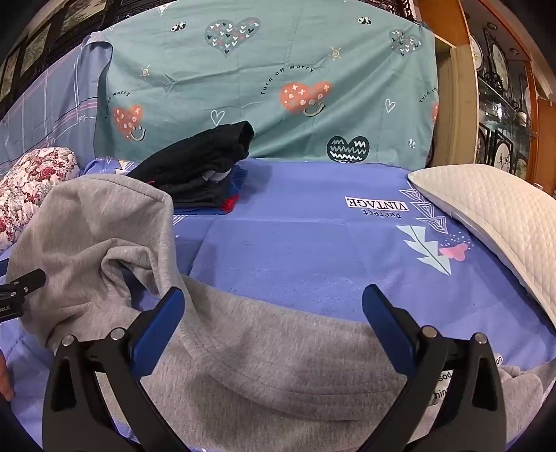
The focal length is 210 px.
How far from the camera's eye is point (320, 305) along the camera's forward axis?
23.1 cm

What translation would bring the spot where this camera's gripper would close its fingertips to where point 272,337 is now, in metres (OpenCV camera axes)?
(-0.003, 0.057, 0.035)

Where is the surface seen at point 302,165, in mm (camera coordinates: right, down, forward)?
(73, -165, 553)

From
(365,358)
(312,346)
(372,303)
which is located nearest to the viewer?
(372,303)

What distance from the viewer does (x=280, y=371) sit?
133mm

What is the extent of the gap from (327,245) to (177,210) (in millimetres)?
290

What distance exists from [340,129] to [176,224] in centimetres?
53.9

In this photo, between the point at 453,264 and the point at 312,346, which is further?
the point at 453,264

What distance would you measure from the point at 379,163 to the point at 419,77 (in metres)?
0.380

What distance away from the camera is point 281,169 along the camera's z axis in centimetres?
54.0

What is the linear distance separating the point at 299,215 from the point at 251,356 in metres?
0.296

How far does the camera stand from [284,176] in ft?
1.695

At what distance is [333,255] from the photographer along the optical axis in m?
0.315

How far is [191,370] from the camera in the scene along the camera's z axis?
0.422ft

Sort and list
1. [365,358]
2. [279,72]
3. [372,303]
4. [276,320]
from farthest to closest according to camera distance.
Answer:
[279,72] → [276,320] → [365,358] → [372,303]

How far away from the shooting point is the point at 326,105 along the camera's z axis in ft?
1.811

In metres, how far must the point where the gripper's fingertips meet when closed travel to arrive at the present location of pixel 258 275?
0.149

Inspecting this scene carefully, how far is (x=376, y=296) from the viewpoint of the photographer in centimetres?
9.4

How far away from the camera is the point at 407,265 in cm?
29.2

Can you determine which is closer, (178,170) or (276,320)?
(276,320)

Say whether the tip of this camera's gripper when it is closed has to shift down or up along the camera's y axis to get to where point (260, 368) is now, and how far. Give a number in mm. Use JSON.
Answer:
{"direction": "down", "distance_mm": 70}

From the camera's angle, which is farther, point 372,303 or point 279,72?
point 279,72

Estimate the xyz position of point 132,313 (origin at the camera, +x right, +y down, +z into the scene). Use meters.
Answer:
(-0.149, 0.090, 0.173)

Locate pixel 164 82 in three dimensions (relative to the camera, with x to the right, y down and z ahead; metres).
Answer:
(-0.341, -0.442, 0.480)

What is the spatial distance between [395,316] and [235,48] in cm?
69.1

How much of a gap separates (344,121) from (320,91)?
121 mm

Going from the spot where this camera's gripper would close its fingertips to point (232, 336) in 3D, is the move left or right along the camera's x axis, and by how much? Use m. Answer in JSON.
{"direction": "left", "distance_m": 0.039}
